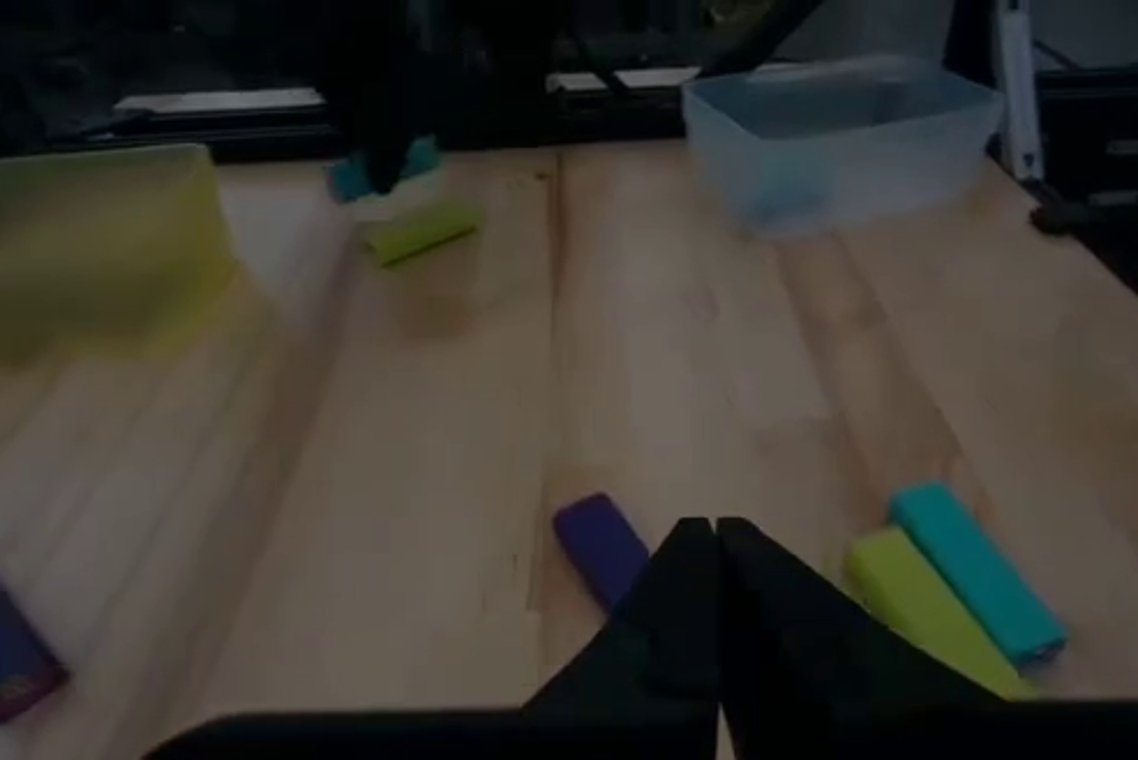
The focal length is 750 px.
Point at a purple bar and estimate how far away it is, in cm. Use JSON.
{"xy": [599, 548], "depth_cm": 28.0}
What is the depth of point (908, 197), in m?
0.497
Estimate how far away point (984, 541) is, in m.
0.274
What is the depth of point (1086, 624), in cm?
26.5
